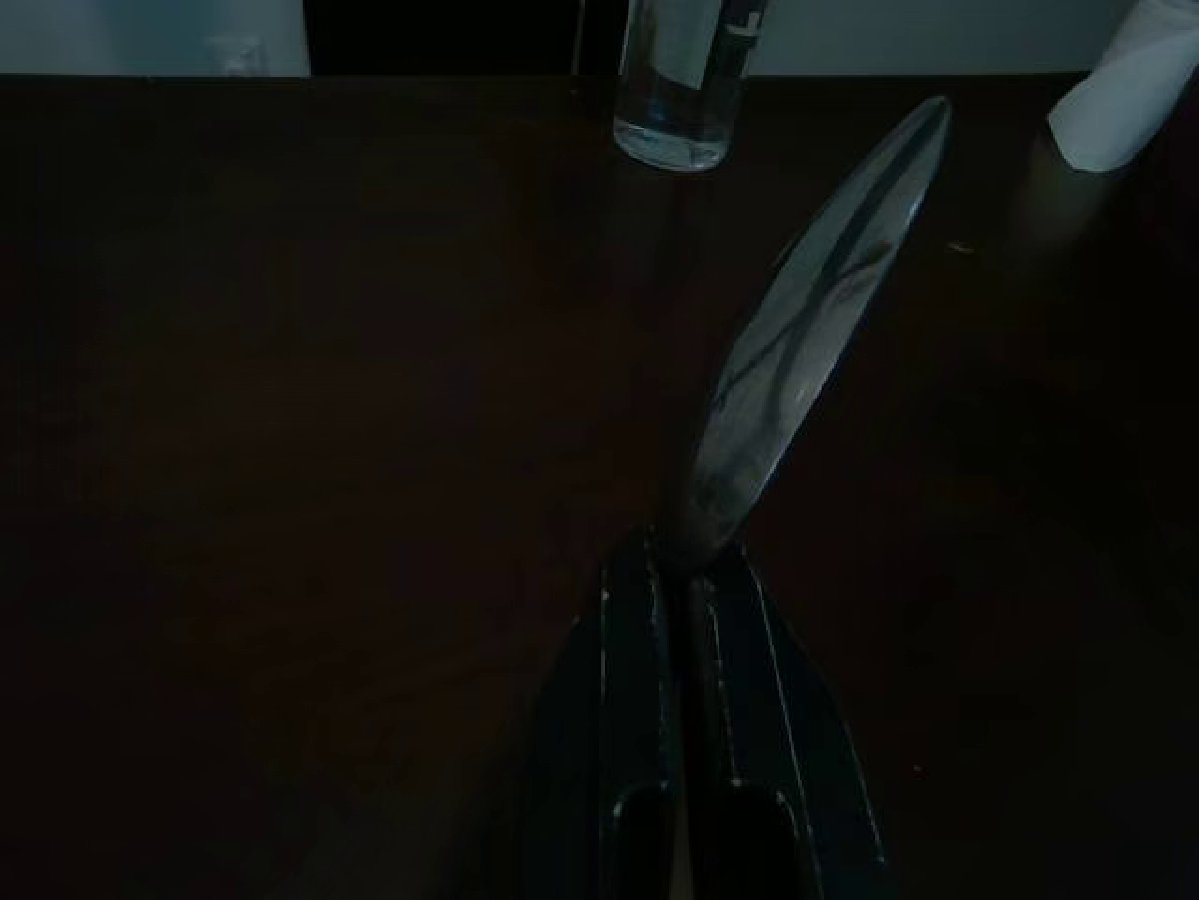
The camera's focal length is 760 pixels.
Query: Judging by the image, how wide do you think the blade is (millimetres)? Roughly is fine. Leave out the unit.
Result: 10
